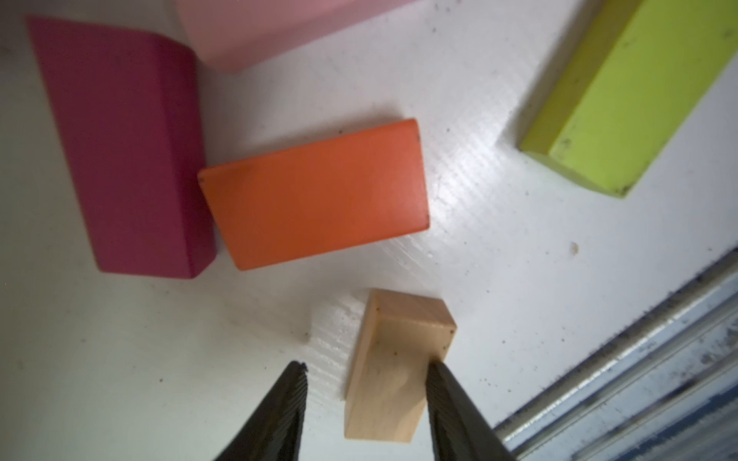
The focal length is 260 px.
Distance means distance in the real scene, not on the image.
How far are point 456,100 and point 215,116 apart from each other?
0.071m

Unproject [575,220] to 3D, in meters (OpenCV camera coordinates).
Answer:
(0.073, -0.003, 0.090)

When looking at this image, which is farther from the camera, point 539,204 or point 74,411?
point 74,411

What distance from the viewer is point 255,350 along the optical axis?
0.106m

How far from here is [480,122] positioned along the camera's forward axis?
0.256ft

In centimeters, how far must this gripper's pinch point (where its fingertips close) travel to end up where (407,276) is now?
3.7

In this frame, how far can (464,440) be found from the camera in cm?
6.2

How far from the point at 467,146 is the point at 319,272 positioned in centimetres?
6.4

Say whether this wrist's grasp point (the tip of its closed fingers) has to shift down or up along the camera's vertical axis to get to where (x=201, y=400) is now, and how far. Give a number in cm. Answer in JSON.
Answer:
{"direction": "down", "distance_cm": 2.1}

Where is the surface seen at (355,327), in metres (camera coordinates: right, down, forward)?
(-0.005, 0.037, 0.104)

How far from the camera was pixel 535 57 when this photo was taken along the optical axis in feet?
0.237

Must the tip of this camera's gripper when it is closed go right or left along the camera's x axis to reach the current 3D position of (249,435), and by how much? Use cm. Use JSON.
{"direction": "left", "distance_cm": 2.9}

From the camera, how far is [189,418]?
0.388 ft

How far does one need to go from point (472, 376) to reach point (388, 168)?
9.9 cm

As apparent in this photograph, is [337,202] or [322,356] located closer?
[337,202]

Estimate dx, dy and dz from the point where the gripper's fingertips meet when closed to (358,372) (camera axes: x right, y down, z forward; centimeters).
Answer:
(-0.3, 0.1, 0.3)

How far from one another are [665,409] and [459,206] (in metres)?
0.148

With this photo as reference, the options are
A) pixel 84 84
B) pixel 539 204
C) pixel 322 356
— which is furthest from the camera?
pixel 322 356

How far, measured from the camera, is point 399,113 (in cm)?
7.6

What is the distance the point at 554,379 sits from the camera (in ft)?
0.387

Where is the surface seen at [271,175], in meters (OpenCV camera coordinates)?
(-0.026, -0.013, 0.069)

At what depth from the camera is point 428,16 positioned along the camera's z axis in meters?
0.068

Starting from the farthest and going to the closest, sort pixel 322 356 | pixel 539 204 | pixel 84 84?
pixel 322 356
pixel 539 204
pixel 84 84

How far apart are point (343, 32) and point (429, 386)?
0.109 metres

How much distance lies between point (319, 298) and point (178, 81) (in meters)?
0.075

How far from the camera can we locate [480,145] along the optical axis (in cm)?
8.0

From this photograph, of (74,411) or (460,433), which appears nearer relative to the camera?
(460,433)
